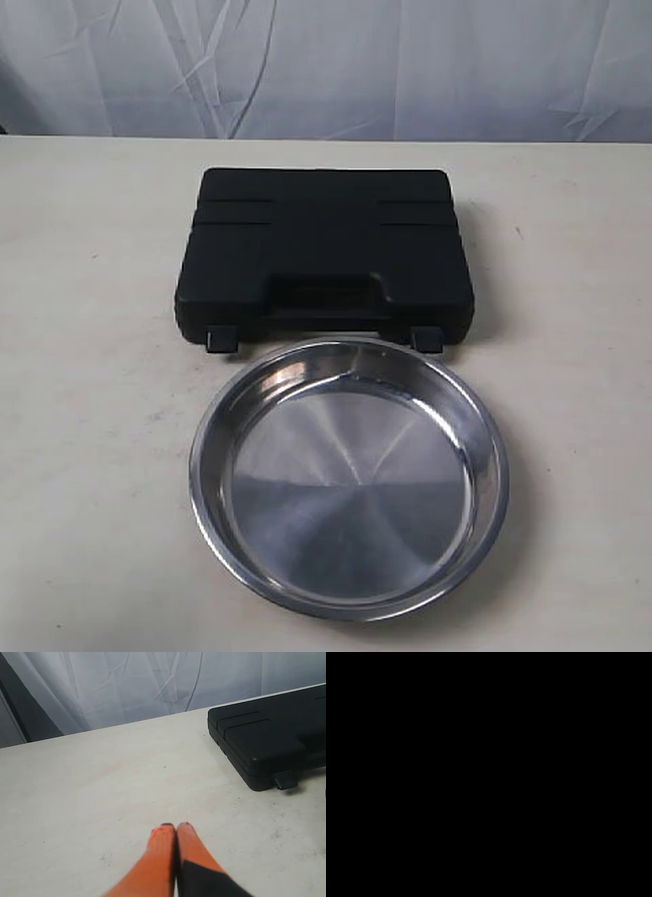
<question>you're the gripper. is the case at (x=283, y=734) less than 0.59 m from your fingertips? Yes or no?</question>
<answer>yes</answer>
